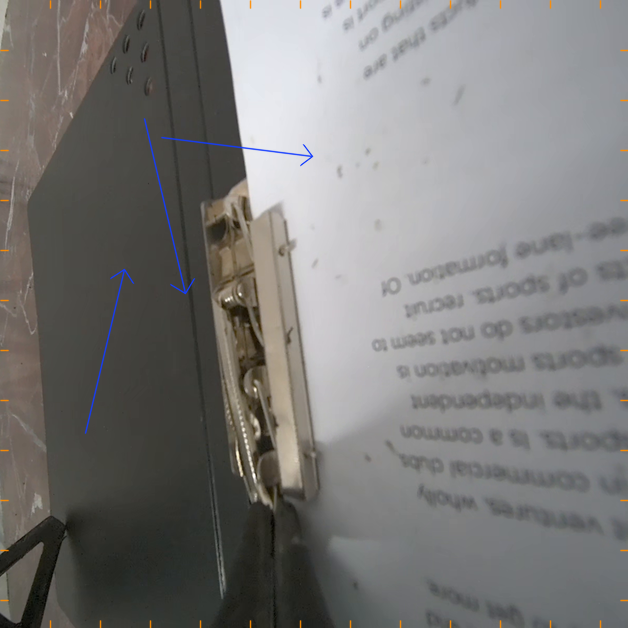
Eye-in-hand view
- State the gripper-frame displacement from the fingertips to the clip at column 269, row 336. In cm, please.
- right: 0.1cm; up: 4.3cm; forward: 1.6cm
